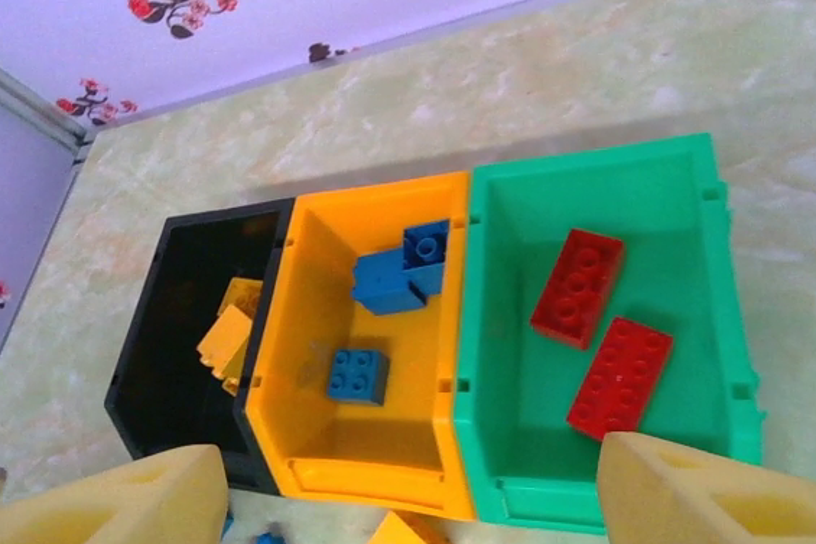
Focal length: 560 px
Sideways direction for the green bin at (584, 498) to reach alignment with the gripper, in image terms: left.
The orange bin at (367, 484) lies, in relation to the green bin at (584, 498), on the left side of it in the image.
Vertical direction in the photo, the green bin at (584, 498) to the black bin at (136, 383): up.
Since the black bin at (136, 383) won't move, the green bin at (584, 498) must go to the left in the image to meet it.
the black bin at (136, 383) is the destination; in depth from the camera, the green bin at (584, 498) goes farther
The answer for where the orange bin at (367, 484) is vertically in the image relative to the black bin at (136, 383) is down.
